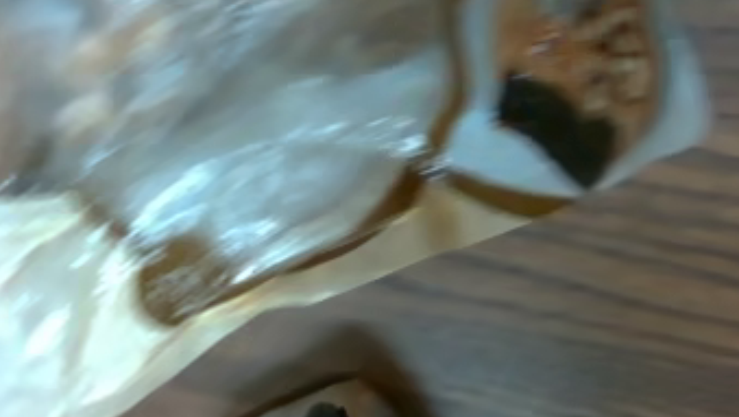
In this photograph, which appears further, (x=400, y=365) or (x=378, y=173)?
(x=400, y=365)

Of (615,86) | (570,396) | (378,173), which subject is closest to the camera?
(615,86)

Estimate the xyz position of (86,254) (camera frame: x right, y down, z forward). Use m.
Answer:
(-0.060, 0.010, 0.151)

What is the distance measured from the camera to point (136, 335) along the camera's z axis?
16.2 centimetres

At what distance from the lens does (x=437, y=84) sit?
5.40 inches

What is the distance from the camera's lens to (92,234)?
0.149 metres

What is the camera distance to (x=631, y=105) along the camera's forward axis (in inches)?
4.98

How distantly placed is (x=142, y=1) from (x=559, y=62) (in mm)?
76

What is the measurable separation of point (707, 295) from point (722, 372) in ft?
0.064

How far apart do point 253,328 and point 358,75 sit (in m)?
0.076

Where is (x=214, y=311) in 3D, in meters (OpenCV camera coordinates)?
(-0.035, 0.023, 0.161)

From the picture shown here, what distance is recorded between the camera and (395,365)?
0.576ft

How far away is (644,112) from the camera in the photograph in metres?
0.128

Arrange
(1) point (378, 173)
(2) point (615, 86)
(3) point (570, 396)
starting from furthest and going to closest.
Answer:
(3) point (570, 396), (1) point (378, 173), (2) point (615, 86)

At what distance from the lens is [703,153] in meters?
0.148

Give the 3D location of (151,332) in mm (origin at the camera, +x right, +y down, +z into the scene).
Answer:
(-49, 28, 162)

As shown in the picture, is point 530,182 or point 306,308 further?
point 306,308

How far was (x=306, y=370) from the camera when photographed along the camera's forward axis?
18.0cm

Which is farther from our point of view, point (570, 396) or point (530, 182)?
point (570, 396)

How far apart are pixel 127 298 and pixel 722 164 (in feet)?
0.433

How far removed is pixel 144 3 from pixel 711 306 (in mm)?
134

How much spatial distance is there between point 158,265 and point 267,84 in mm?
49

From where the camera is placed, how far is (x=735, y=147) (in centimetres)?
14.7
